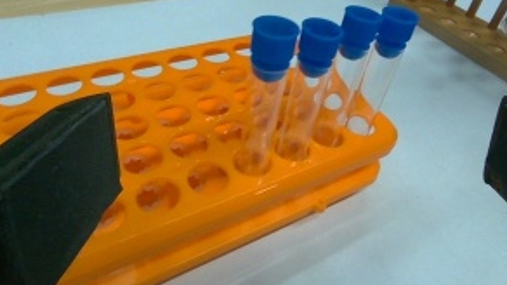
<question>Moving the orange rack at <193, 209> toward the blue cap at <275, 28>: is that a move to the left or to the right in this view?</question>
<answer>Right</answer>
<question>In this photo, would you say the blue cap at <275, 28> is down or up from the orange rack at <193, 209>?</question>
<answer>Up</answer>
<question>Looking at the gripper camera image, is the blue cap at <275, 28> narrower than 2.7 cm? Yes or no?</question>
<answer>Yes</answer>
